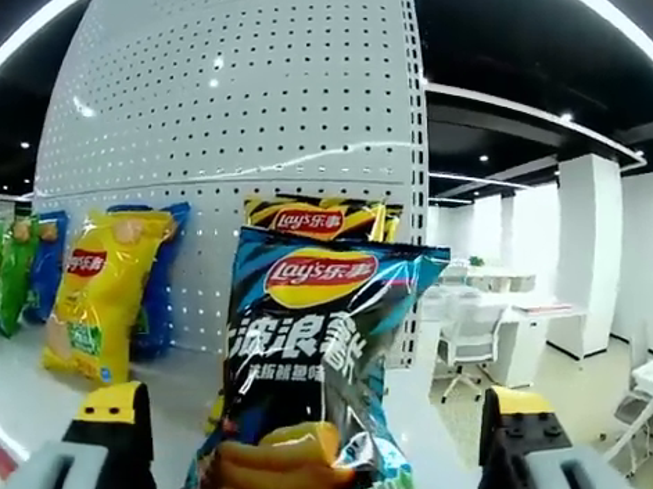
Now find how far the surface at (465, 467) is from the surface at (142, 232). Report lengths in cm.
34.5 cm.

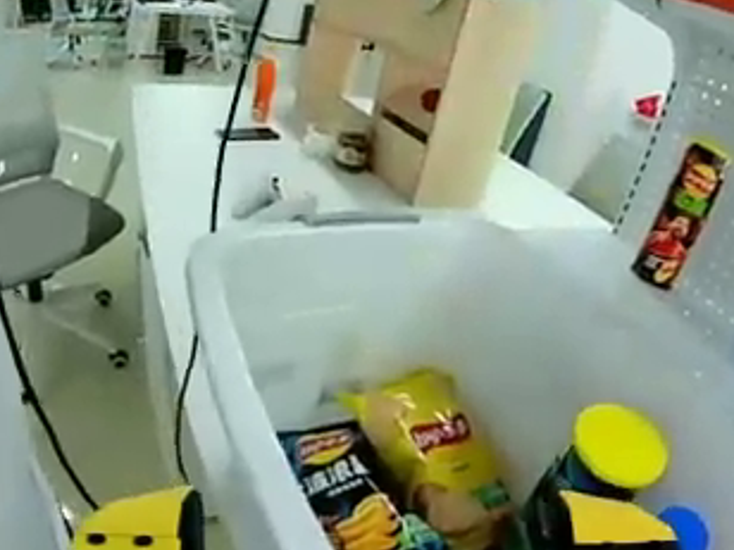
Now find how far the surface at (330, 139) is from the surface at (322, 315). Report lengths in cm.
84.6 cm.

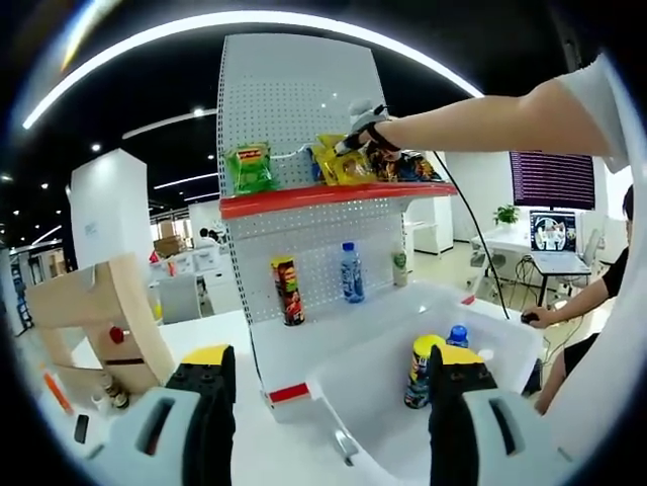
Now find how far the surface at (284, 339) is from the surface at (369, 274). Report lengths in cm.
44.2 cm.

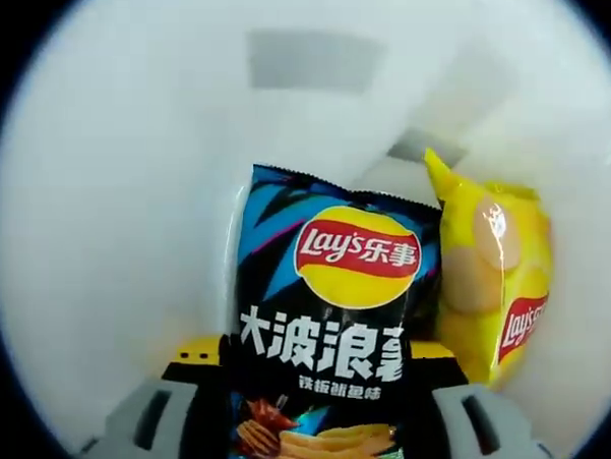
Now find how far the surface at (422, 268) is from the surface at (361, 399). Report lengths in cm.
5.8 cm.

